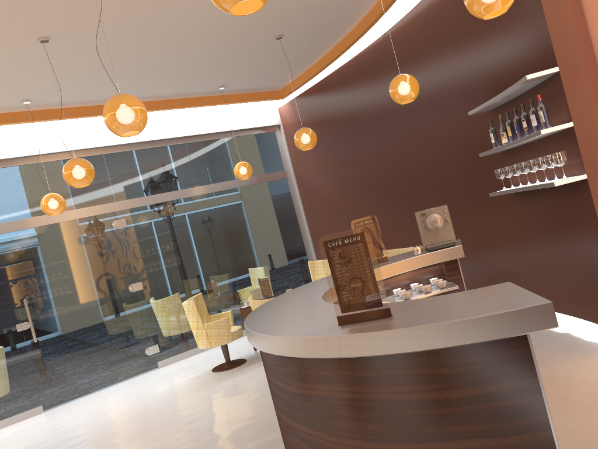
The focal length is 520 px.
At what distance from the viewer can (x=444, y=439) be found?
2050 millimetres

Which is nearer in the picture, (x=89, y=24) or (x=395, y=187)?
(x=89, y=24)

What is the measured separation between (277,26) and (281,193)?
12.3 ft

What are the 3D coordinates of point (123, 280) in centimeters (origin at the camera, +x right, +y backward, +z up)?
(-266, -785, -85)

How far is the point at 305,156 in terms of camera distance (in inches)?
368

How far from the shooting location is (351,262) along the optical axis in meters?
2.33

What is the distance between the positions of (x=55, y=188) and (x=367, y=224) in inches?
204

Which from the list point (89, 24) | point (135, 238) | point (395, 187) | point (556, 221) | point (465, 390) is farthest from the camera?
point (135, 238)

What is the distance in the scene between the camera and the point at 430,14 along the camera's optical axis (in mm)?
6035

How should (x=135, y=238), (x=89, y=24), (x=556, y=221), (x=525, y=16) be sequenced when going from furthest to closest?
(x=135, y=238) → (x=89, y=24) → (x=556, y=221) → (x=525, y=16)

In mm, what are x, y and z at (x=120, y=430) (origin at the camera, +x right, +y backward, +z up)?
(-1855, -5367, -2133)

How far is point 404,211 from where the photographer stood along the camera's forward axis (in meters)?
7.50

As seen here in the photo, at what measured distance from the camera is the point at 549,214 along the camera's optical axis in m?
4.84

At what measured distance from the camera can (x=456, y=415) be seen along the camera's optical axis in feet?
6.63

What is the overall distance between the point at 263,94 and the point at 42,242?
4.28 metres

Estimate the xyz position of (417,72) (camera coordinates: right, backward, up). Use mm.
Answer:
(1502, -6546, 1916)

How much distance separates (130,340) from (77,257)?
4.78ft

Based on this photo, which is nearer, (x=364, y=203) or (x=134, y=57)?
(x=134, y=57)

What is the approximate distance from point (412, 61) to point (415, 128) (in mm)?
848

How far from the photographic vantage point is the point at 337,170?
8656mm

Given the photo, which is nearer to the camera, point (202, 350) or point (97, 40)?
point (97, 40)

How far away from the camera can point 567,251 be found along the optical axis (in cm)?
469

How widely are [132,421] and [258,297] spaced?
12.3 feet
